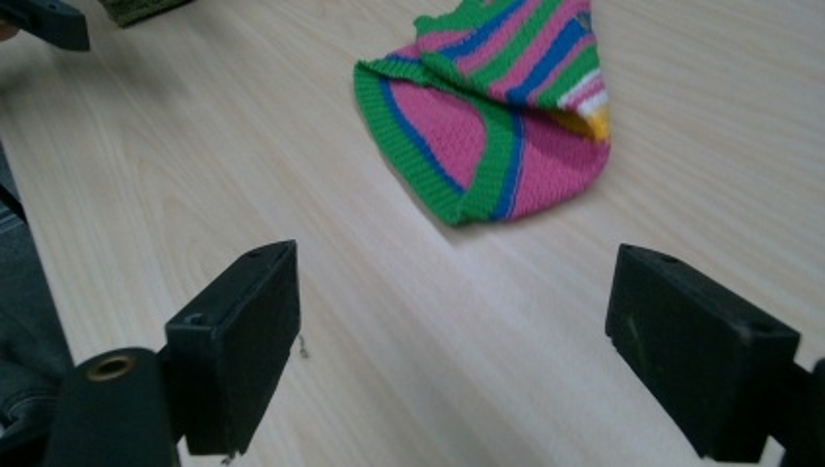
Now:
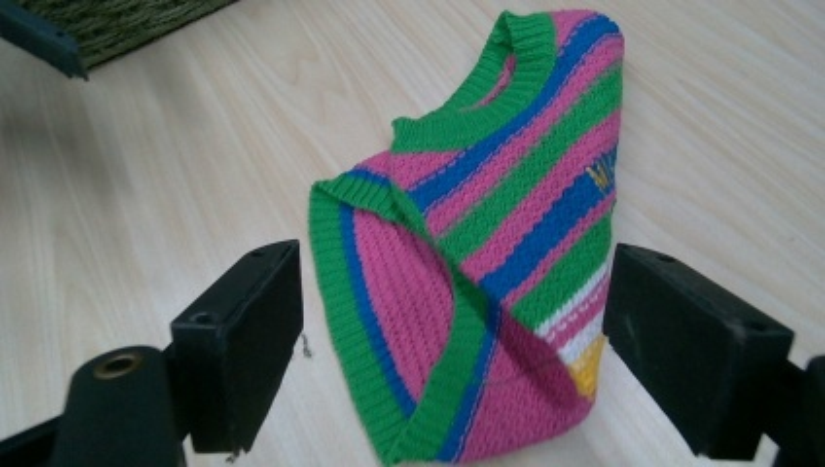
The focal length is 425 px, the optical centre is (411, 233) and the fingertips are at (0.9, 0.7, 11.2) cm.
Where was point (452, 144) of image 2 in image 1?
[465, 25]
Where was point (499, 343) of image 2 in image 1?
[527, 142]
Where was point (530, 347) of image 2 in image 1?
[552, 141]
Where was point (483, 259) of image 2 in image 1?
[505, 83]
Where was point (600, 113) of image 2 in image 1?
out of view
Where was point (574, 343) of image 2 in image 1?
[589, 101]
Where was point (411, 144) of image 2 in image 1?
[433, 28]
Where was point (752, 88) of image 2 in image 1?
out of view
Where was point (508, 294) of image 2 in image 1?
[531, 91]
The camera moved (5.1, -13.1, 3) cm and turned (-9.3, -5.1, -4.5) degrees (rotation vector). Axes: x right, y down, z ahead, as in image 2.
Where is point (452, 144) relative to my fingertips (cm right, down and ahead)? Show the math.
Same point in image 1: (465, 25)
Lens distortion: small
Corrected for the turn = (465, 25) rotated by (9.3, 5.1, 4.5) degrees = (533, -66)
Shift in y = -66 − 144 = -210 px
Pixels from centre = -66 − 233 = -299 px
Depth = (focal length × move down − pixels from centre × move ahead) / shift = (425 × (-13.1) − (-299) × 3) / (-210) = (-5567.5 − (-897)) / (-210) = -4670.5 / (-210) = 22.2 cm
Right of the camera = (x − centre x) × depth / focal length = (452 − 411) × 22.2 / 425 = 2.1 cm
Down from the camera = (y − centre y) × depth / focal length = (144 − 233) × 22.2 / 425 = -4.6 cm
Offset = (right, down, depth) − fingertips = (2.1, -4.6, 22.2) − (0.9, 0.7, 11.2) = (1.2, -5.3, 11.0) cm
Between the fingers? no
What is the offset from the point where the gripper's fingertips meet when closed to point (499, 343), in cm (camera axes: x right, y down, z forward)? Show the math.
Same point in image 1: (527, 142)
Lens distortion: small
Corrected for the turn = (527, 142) rotated by (9.3, 5.1, 4.5) degrees = (586, 74)
Shift in y = 74 − 343 = -269 px
Pixels from centre = 74 − 233 = -159 px
Depth = (focal length × move down − pixels from centre × move ahead) / shift = (425 × (-13.1) − (-159) × 3) / (-269) = (-5567.5 − (-477)) / (-269) = -5090.5 / (-269) = 18.9 cm
Right of the camera = (x − centre x) × depth / focal length = (499 − 411) × 18.9 / 425 = 3.9 cm
Down from the camera = (y − centre y) × depth / focal length = (343 − 233) × 18.9 / 425 = 4.9 cm
Offset = (right, down, depth) − fingertips = (3.9, 4.9, 18.9) − (0.9, 0.7, 11.2) = (3.0, 4.2, 7.7) cm
Between the fingers? no
